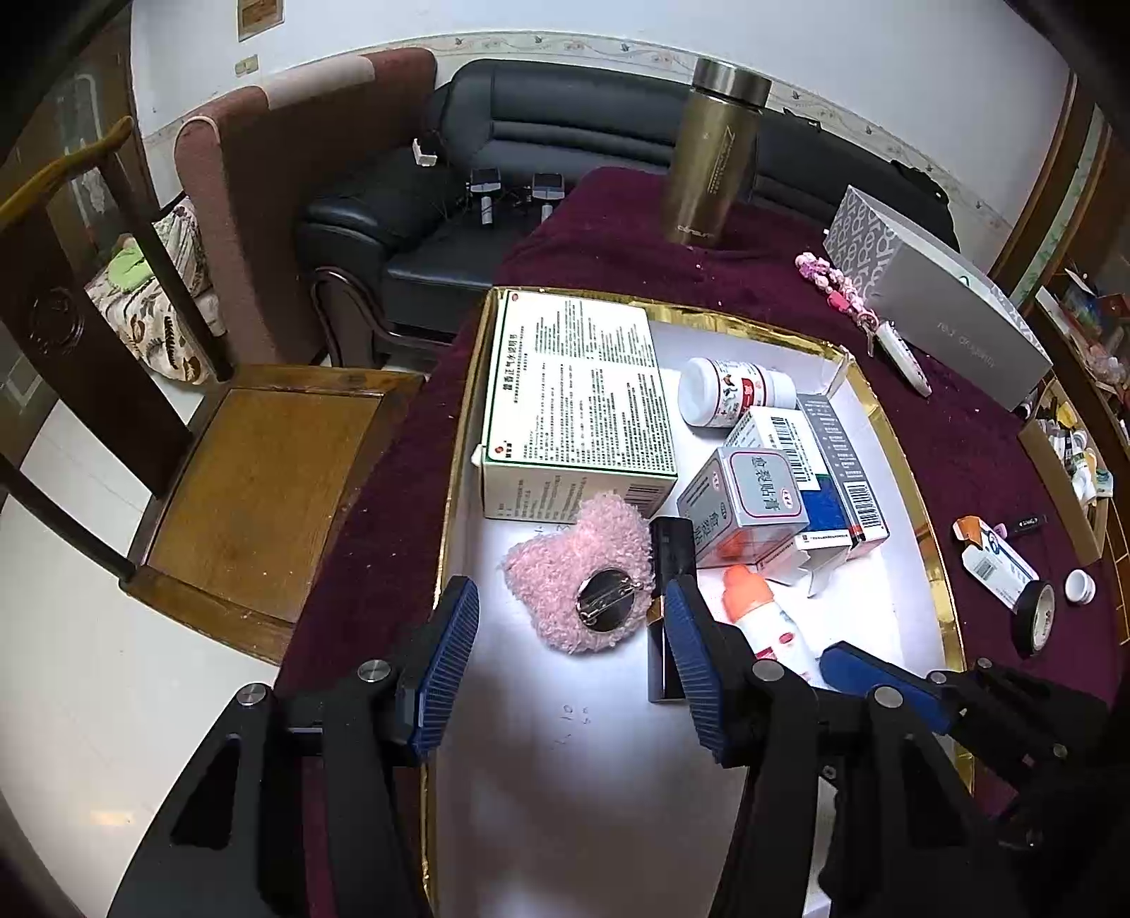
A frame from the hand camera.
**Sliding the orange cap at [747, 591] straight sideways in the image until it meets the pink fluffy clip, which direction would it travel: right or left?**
left

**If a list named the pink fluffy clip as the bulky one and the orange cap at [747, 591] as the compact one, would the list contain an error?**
no

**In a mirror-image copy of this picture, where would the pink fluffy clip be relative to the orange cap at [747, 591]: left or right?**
right

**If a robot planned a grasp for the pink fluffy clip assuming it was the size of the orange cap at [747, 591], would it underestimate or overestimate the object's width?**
underestimate

